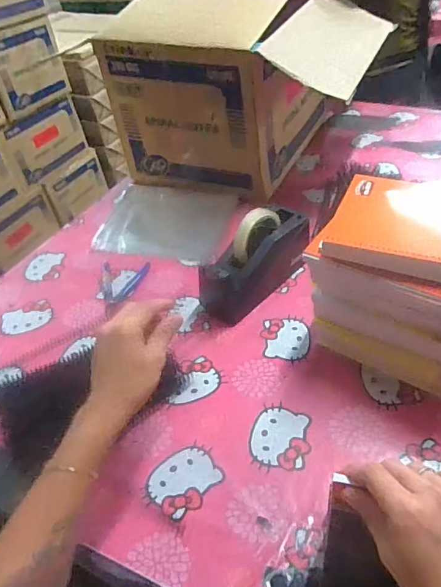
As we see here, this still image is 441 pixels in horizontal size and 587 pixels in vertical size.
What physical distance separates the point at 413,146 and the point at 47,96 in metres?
1.67

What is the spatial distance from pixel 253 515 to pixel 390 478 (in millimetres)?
226

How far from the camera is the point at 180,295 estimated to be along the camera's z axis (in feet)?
2.62

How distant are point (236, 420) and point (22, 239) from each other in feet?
6.43

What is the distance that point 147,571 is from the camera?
489 millimetres

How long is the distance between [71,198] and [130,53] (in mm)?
1626

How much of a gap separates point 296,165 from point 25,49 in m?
1.50

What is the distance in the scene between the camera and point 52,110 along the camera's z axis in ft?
7.00

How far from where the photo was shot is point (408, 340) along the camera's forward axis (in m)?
0.54

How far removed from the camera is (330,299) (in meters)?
0.58

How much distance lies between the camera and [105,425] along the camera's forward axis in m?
0.44

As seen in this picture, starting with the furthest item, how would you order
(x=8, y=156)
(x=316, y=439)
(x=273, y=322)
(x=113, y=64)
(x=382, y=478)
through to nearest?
(x=8, y=156)
(x=113, y=64)
(x=273, y=322)
(x=316, y=439)
(x=382, y=478)

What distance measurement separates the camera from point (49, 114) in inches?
83.52

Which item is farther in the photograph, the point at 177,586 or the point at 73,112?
the point at 73,112

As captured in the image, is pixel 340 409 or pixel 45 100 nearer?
pixel 340 409

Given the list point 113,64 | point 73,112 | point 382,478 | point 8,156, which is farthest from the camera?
point 73,112

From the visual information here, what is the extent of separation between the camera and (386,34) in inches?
37.03

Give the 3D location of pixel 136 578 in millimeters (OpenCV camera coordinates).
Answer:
(-83, 286, 474)

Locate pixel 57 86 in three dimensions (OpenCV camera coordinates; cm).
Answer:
(-72.0, -92.6, 211.8)

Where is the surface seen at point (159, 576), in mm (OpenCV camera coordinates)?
(-61, 292, 484)

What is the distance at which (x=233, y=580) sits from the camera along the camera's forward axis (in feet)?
1.54

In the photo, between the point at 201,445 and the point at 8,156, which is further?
the point at 8,156

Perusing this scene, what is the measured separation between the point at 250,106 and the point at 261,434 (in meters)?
0.56
